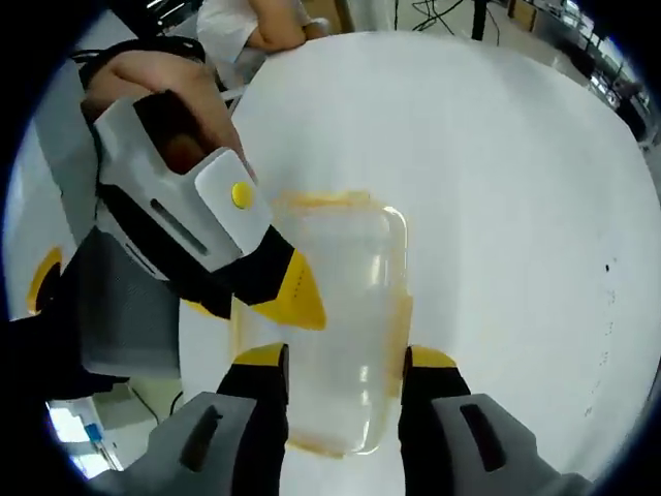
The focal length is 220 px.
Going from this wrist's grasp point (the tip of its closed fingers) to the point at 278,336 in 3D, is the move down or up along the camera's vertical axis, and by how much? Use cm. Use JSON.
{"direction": "down", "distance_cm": 2.8}

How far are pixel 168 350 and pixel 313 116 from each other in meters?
0.40

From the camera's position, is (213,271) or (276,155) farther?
(276,155)

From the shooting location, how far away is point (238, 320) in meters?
0.21

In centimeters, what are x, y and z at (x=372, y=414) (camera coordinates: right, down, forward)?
(3.1, 15.2, 16.2)

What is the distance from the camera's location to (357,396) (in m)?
0.17

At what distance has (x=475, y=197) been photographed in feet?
0.59

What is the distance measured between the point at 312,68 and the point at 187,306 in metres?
0.42

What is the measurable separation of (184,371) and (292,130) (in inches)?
14.40

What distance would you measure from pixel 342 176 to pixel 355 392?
0.21 meters

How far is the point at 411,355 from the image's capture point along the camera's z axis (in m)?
0.09

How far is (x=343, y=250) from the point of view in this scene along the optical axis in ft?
0.66

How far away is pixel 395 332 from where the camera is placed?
175 mm

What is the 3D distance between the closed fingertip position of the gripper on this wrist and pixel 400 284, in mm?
74

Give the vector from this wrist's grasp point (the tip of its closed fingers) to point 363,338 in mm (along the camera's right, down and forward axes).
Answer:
(10, 20, 52)

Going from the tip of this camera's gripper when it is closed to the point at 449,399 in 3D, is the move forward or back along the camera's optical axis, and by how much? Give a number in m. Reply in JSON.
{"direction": "back", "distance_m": 0.072}

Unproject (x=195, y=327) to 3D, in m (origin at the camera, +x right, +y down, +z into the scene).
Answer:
(-0.184, 0.097, 0.227)

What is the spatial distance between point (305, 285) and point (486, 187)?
204 mm

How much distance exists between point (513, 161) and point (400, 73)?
0.662ft

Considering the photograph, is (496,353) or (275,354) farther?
(496,353)

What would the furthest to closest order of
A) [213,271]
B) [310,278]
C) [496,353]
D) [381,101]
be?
[381,101] > [496,353] > [310,278] > [213,271]

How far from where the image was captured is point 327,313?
192mm

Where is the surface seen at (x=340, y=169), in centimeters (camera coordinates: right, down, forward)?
(0.2, -8.5, 21.8)

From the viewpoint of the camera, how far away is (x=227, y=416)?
0.04m

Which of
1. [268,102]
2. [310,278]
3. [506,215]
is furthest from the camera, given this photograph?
[268,102]

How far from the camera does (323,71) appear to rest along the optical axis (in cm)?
26.9

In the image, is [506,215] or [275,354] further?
[506,215]
